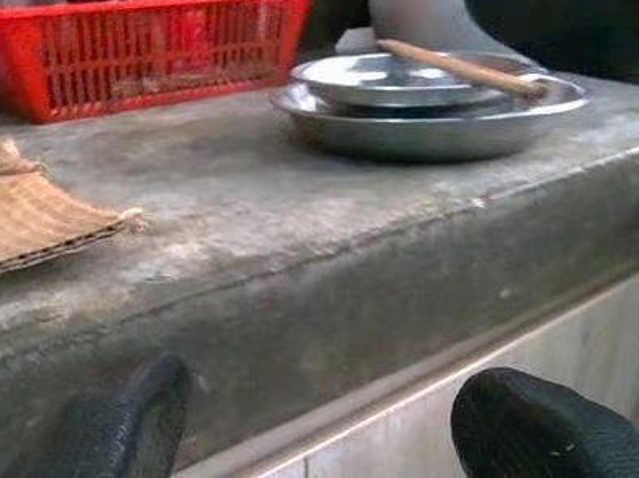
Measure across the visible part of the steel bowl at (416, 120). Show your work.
Actual span ≈ 14.7 cm
Opposite edges: (297, 125), (564, 116)
Span in pixels = sqrt((564 - 297)^2 + (125 - 116)^2) = 267 px
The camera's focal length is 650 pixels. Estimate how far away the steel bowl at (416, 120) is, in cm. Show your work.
Depth = focal length * actual span / span in pixels = 650 * 14.7 / 267 = 35.8 cm
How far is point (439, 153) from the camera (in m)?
0.351
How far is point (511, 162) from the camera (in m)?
0.357
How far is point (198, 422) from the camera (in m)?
0.252
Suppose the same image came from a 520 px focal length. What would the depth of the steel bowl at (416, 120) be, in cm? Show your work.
Depth = focal length * actual span / span in pixels = 520 * 14.7 / 267 = 28.6 cm
